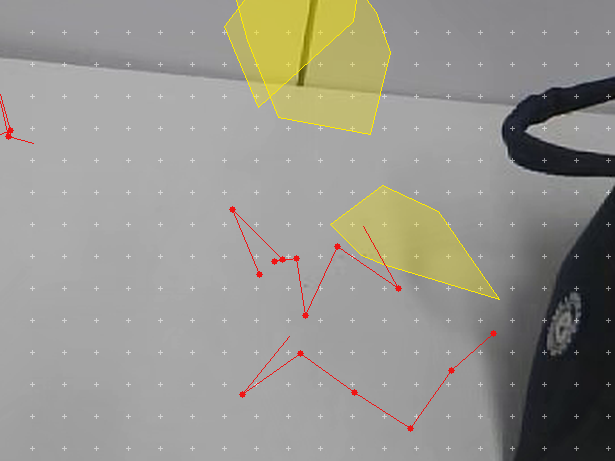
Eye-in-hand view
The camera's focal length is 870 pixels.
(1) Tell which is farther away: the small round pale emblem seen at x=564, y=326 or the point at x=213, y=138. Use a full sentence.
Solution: Of the pair the small round pale emblem seen at x=564, y=326 and the point at x=213, y=138, the one farther out is the point at x=213, y=138.
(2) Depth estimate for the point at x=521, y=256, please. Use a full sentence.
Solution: The distance from the camera to the point at x=521, y=256 is 53.7 cm.
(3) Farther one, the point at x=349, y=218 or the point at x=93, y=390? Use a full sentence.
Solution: Between the point at x=349, y=218 and the point at x=93, y=390, the greater distance from the camera belongs to the point at x=349, y=218.
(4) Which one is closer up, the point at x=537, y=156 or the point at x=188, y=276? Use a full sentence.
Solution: For the point at x=537, y=156 versus the point at x=188, y=276, closer to the camera is the point at x=537, y=156.
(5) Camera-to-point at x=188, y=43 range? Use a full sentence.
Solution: The point at x=188, y=43 is at a depth of 65.8 cm.
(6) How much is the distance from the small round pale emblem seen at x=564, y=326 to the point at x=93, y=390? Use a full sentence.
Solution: A string stretched from the small round pale emblem seen at x=564, y=326 to the point at x=93, y=390 would measure 22.3 cm.
